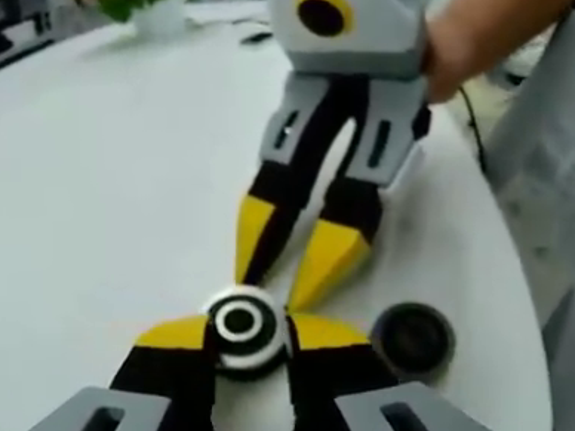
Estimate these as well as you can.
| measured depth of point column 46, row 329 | 12 centimeters |
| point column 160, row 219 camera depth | 19 centimeters |
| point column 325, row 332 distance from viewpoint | 10 centimeters |
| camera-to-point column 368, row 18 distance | 12 centimeters |
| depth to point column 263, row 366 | 12 centimeters |
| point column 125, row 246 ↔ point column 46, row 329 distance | 7 centimeters |
